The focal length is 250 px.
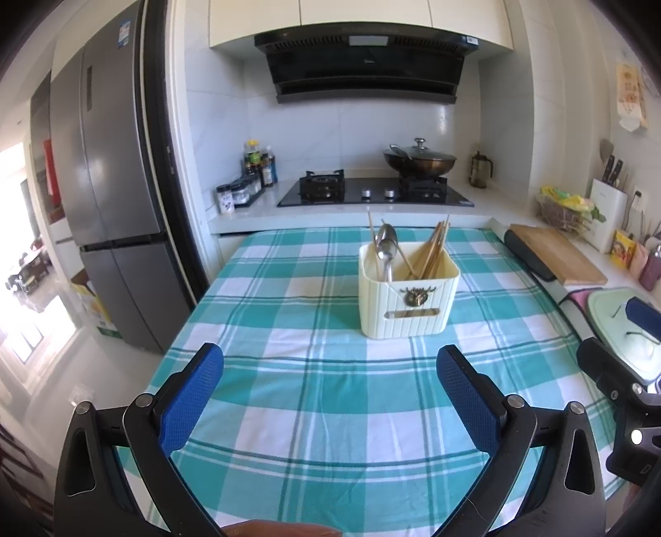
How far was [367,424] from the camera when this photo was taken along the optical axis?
30.1cm

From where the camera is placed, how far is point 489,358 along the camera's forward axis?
36.2 centimetres

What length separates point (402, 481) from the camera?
22.3 cm

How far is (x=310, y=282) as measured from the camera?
591 mm

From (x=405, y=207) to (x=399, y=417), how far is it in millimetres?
697

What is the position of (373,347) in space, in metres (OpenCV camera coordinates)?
(0.077, 0.125, 0.419)

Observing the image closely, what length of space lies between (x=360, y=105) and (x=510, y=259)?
39.22 inches

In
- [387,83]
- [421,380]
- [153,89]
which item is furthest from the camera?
[387,83]

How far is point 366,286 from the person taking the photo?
1.262 feet

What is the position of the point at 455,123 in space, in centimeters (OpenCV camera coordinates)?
(66.7, -79.2, 105.4)

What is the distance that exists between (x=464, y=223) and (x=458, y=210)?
0.192ft

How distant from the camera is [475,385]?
74mm

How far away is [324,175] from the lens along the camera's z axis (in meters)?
1.106

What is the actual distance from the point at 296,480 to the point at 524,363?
411mm

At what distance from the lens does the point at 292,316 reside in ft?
1.636

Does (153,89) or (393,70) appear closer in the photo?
(153,89)

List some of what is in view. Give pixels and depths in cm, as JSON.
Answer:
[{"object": "caddy", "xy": [407, 295], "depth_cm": 37.6}]

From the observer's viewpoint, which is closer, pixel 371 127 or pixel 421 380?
pixel 421 380
